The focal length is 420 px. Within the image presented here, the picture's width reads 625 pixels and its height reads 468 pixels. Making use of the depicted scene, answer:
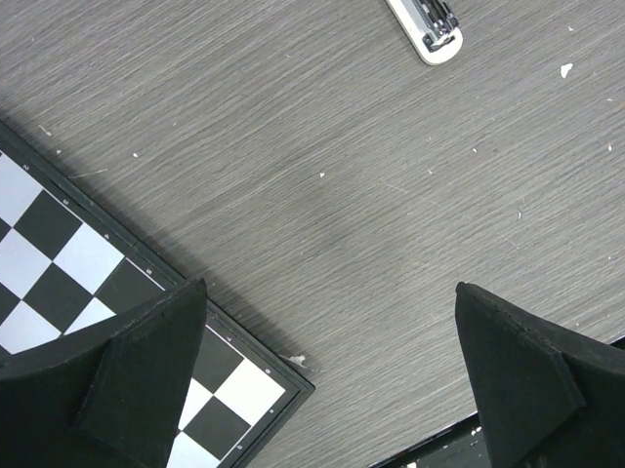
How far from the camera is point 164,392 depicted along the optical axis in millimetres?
115

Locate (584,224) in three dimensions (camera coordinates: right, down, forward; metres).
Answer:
(0.194, -0.007, 0.287)

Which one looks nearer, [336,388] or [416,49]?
[416,49]

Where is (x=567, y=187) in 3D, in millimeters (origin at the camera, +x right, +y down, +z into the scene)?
(180, -33, 286)

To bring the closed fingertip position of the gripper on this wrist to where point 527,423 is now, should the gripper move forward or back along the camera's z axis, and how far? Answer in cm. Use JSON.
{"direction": "back", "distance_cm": 6.0}

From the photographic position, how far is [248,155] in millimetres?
301

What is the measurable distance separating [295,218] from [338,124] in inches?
2.87

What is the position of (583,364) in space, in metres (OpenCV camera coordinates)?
(0.047, 0.023, 0.070)

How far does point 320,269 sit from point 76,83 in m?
0.218

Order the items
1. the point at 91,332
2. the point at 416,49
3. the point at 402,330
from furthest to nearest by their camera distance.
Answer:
the point at 402,330 → the point at 416,49 → the point at 91,332

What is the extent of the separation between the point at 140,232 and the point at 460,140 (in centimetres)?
23.7

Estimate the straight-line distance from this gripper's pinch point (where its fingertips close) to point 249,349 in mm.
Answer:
163

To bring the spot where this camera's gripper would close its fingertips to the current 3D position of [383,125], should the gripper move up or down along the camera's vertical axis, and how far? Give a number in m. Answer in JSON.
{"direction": "up", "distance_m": 0.095}

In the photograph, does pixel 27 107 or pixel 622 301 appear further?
pixel 27 107

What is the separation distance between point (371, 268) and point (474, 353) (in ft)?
0.583

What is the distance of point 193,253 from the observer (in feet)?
1.017

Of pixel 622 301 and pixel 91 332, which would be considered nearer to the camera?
pixel 91 332

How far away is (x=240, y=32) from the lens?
0.968 feet

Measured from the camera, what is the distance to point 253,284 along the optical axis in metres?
0.309

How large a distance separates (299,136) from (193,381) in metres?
0.186

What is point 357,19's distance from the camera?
28.8 cm

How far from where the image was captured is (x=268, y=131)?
0.299m

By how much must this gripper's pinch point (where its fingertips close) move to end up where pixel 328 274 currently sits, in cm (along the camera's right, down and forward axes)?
(0.6, 1.0, 15.5)

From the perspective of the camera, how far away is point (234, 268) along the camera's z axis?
0.309 meters

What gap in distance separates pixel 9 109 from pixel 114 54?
3.41 inches

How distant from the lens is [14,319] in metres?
0.301

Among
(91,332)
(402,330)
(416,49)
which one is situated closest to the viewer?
(91,332)
